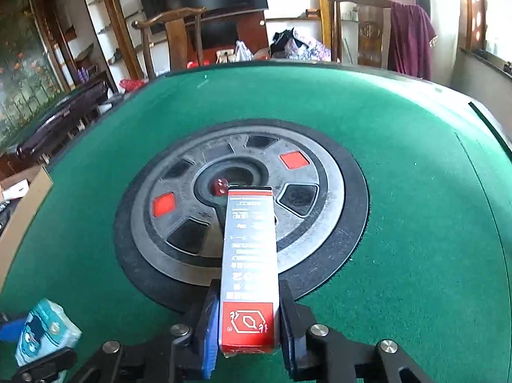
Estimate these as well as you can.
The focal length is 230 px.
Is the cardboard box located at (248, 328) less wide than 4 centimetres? Yes
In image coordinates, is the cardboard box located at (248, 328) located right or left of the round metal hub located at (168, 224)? Right
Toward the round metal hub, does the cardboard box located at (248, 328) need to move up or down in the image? Up
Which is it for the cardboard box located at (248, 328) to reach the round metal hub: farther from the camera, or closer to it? Farther
